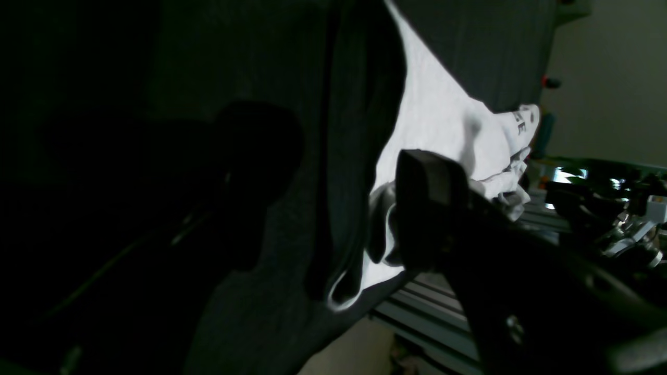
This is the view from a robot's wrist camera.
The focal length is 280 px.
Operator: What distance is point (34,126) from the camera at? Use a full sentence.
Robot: The photo places point (34,126) at a depth of 2.8 inches.
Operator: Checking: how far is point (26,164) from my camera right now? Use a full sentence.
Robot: From the viewpoint of this photo, point (26,164) is 2.8 inches away.
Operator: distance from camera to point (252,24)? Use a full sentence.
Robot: Along the camera's viewing axis, point (252,24) is 4.3 inches out.
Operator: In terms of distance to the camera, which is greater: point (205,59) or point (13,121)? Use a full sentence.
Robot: Between point (205,59) and point (13,121), the more distant from the lens is point (205,59).
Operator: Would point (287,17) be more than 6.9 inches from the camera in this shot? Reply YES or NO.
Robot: NO
